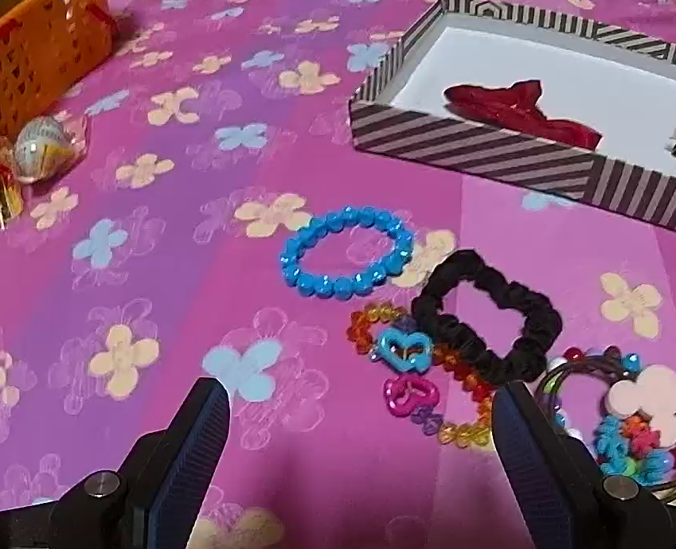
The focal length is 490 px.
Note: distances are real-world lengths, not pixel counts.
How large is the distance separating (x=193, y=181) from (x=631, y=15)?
50.0 centimetres

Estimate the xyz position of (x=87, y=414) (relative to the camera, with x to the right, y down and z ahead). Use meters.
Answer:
(-0.118, 0.065, 0.203)

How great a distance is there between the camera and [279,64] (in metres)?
0.403

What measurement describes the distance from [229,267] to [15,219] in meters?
0.194

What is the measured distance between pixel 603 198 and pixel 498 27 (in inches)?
9.69

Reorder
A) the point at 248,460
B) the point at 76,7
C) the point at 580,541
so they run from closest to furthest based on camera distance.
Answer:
1. the point at 580,541
2. the point at 248,460
3. the point at 76,7

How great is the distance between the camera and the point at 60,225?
29.4cm

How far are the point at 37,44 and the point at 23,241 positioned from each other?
0.235 m

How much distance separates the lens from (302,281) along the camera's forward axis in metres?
0.235

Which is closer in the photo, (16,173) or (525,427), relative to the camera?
(525,427)

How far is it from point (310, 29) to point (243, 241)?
0.992 ft

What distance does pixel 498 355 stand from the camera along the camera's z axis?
0.204 meters

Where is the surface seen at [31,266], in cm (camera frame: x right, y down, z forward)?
(-19.8, -0.5, 27.2)

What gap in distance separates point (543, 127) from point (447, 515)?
0.226 m

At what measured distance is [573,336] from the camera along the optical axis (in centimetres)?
20.6

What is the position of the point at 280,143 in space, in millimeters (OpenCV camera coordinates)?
(-39, -88, 323)

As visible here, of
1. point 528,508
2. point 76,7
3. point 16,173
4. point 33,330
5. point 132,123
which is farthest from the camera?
point 76,7

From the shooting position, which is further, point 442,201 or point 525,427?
point 442,201

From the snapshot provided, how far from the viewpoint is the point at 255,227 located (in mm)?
271

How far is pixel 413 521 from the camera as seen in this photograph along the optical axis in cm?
16.3

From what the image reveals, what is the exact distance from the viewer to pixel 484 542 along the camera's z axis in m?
0.154

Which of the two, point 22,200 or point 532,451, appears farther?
point 22,200

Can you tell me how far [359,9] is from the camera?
48.6 centimetres
